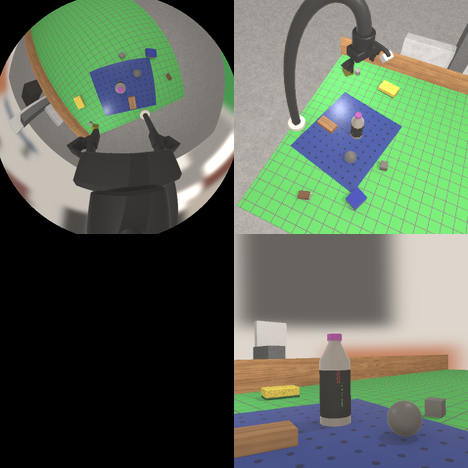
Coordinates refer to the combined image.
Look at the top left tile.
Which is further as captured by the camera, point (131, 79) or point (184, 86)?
point (184, 86)

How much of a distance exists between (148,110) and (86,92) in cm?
53.4

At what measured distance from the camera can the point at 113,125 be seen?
0.716 m

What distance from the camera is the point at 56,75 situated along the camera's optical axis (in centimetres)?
46.2

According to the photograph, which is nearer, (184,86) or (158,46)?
(158,46)

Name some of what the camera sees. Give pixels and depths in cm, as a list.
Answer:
- cube [121, 55]: 37.9 cm
- bottle [120, 88]: 36.9 cm
- ball [137, 73]: 42.1 cm
- charger [169, 76]: 43.1 cm
- sponge [79, 102]: 56.5 cm
- block [132, 102]: 56.1 cm

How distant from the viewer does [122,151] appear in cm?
226.5

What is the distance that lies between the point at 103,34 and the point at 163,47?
1.468 ft

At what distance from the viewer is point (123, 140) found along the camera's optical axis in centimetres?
196.9

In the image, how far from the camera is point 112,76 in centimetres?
48.8

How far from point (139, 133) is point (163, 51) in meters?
1.724

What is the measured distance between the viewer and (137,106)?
1.978 feet

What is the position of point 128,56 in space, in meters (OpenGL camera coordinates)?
(0.081, 0.410, -0.407)

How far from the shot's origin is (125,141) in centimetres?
199.4

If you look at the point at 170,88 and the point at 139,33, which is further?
the point at 170,88

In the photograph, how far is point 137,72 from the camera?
0.419m

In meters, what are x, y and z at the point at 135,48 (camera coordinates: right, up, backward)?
(0.124, 0.470, -0.368)

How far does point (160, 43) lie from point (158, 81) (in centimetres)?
32.2
